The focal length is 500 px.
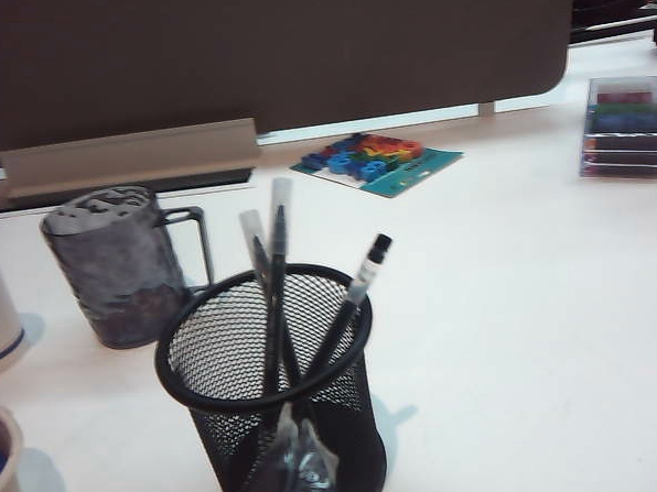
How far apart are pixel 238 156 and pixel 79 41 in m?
0.249

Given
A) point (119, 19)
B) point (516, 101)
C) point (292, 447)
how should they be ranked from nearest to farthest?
point (292, 447) → point (119, 19) → point (516, 101)

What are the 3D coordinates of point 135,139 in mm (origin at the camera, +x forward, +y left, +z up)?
(698, 265, 147)

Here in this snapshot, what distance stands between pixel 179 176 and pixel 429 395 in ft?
1.664

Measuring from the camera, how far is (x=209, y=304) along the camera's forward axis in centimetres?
23.9

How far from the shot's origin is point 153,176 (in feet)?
2.304

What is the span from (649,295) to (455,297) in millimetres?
126

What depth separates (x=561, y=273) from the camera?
14.44 inches

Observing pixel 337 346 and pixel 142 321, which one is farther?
pixel 142 321

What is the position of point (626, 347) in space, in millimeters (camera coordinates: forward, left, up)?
(295, -177, -60)

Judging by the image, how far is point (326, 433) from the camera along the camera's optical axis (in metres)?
0.207

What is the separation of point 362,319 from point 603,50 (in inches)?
37.55

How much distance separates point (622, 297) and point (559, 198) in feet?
0.503

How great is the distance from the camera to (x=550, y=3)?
24.30 inches

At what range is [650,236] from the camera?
1.276 feet

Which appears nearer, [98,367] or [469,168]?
[98,367]

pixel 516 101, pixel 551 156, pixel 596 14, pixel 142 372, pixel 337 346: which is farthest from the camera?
pixel 596 14

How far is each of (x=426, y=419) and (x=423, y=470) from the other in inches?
1.21

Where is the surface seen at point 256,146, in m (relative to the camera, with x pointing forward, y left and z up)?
(0.691, 0.099, 0.136)

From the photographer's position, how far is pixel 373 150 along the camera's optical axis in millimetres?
617

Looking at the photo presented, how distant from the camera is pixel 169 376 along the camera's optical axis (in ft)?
0.646

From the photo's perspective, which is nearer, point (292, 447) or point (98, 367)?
point (292, 447)

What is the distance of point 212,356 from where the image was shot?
242 mm
